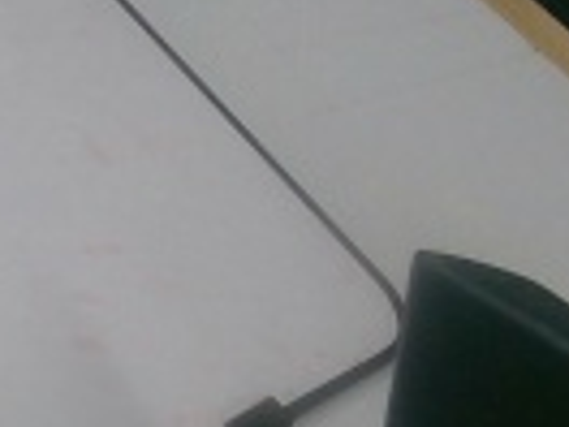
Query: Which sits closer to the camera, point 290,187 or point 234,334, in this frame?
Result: Point 234,334, it seems.
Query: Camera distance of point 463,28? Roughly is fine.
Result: Maybe 17 inches.
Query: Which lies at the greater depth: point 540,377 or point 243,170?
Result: Point 243,170 is farther.
